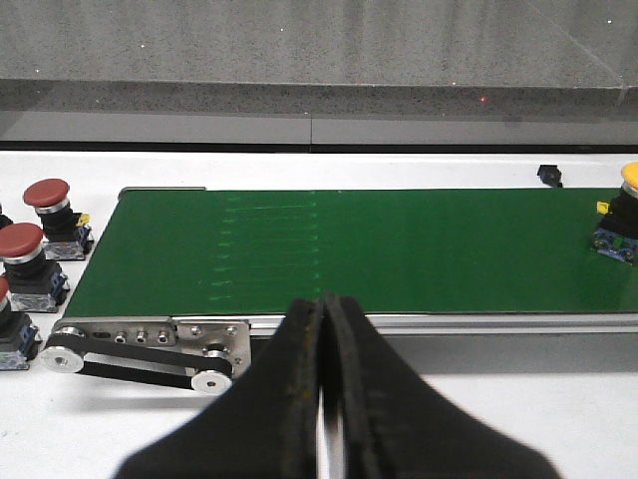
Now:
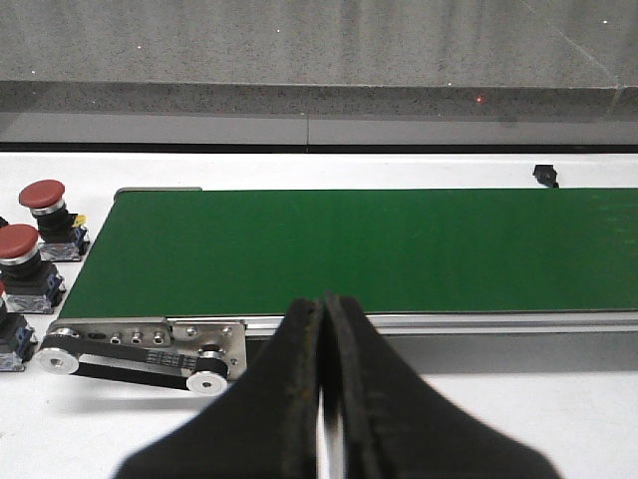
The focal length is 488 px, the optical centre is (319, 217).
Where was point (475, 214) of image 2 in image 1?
[479, 214]
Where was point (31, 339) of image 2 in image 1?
[35, 338]
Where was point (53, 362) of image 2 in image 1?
[58, 361]
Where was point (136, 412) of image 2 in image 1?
[140, 411]
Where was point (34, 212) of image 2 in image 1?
[38, 210]
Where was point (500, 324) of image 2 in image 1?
[505, 325]
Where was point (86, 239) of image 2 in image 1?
[90, 237]
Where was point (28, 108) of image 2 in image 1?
[32, 107]
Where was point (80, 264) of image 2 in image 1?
[84, 263]
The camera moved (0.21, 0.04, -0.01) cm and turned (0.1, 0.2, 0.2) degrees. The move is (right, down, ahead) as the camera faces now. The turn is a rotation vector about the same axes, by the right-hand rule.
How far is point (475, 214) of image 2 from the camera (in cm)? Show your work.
Match in image 1: (479, 214)
Lens distortion: small
Corrected for the turn = (479, 214) rotated by (-0.1, -0.2, -0.2) degrees = (477, 214)
Shift in x = 477 − 475 = 2 px, too small to triangulate
Depth ≈ 43.2 cm
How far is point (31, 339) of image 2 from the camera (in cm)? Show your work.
Match in image 1: (35, 338)
Lens distortion: small
Corrected for the turn = (35, 338) rotated by (-0.1, -0.2, -0.2) degrees = (33, 340)
Shift in x = 33 − 31 = 2 px, too small to triangulate
Depth ≈ 39.7 cm
